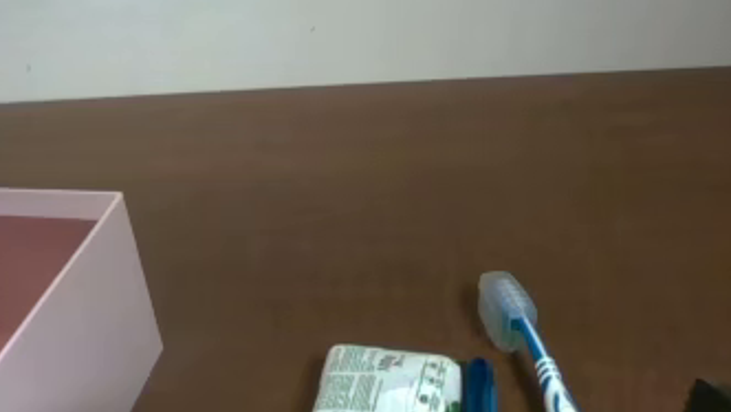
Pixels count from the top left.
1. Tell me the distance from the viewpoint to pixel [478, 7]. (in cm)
About 59 cm
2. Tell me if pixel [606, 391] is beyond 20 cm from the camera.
Yes
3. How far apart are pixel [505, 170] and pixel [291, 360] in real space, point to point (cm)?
About 21 cm
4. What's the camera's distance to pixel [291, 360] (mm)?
About 346 mm
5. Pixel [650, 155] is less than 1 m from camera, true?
Yes
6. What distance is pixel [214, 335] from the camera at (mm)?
About 361 mm
